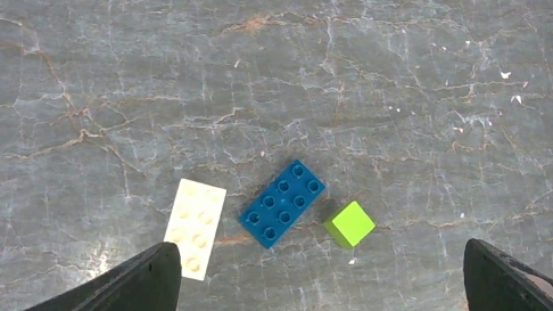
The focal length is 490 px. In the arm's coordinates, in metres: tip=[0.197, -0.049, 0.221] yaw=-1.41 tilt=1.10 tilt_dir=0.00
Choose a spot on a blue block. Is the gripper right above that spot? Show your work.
Blue block: at (296, 187)
Spot straight below the gripper: (235, 273)
Offset right in the picture ≈ 0.042 m
Offset up in the picture ≈ 0.063 m
Picture right, in the arm's axes = (cos(yaw), sin(yaw)) = (cos(-1.41), sin(-1.41)) = (0.160, -0.987)
Picture up, in the arm's axes = (-sin(yaw), cos(yaw)) = (0.987, 0.160)
Move = offset right · picture right + offset up · picture up = 0.042 · (0.160, -0.987) + 0.063 · (0.987, 0.160) = (0.069, -0.031) m
Goal = tip + move = (0.197, -0.049) + (0.069, -0.031) = (0.266, -0.080) m
Length of the move = √(0.069² + (-0.031)²) = 0.076 m
Lined up (within 0.02 m)? 0.076 ≥ 0.02, so no
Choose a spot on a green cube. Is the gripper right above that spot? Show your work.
Green cube: at (349, 224)
Spot straight below the gripper: (235, 273)
Offset right in the picture ≈ 0.078 m
Offset up in the picture ≈ 0.034 m
Picture right, in the arm's axes = (cos(yaw), sin(yaw)) = (cos(-1.41), sin(-1.41)) = (0.160, -0.987)
Picture up, in the arm's axes = (-sin(yaw), cos(yaw)) = (0.987, 0.160)
Move = offset right · picture right + offset up · picture up = 0.078 · (0.160, -0.987) + 0.034 · (0.987, 0.160) = (0.046, -0.072) m
Goal = tip + move = (0.197, -0.049) + (0.046, -0.072) = (0.243, -0.121) m
Length of the move = √(0.046² + (-0.072)²) = 0.085 m
Lined up (within 0.02 m)? 0.085 ≥ 0.02, so no
